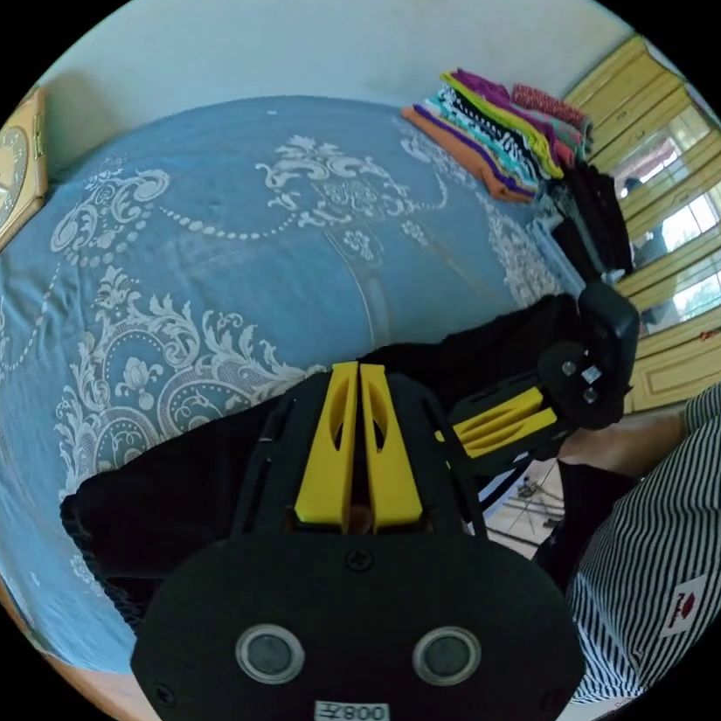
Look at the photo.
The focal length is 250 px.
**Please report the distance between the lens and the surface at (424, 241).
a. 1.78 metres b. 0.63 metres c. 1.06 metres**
b

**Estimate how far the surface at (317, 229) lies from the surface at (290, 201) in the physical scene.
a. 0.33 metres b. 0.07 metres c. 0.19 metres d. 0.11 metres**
d

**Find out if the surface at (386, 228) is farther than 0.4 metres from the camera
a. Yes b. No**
a

